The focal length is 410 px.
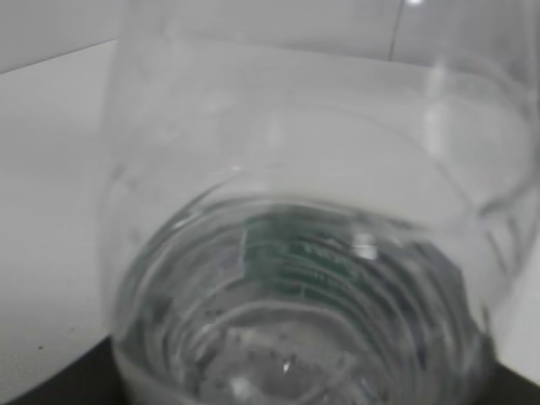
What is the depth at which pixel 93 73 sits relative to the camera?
1.473 ft

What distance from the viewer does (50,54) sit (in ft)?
1.630

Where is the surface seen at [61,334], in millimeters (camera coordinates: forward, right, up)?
(158, -79, -55)

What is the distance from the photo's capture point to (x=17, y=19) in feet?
1.441

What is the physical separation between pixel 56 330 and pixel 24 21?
1.360 feet

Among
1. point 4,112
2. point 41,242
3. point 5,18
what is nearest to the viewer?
point 41,242

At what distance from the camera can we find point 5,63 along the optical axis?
1.425 feet

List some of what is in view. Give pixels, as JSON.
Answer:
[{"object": "bottle", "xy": [296, 254]}]

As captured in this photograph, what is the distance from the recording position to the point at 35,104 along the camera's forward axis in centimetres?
35.8

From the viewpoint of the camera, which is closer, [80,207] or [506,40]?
[80,207]

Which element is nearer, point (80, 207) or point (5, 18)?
point (80, 207)

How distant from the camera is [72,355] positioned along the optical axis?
151 millimetres

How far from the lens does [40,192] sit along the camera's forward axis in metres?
0.241

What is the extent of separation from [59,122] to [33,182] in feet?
0.319

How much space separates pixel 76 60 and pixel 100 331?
414 millimetres

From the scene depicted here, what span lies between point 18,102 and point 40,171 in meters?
0.135

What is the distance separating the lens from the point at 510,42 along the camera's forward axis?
54.0cm

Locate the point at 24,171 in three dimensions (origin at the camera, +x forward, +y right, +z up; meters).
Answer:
(0.260, -0.152, 0.011)
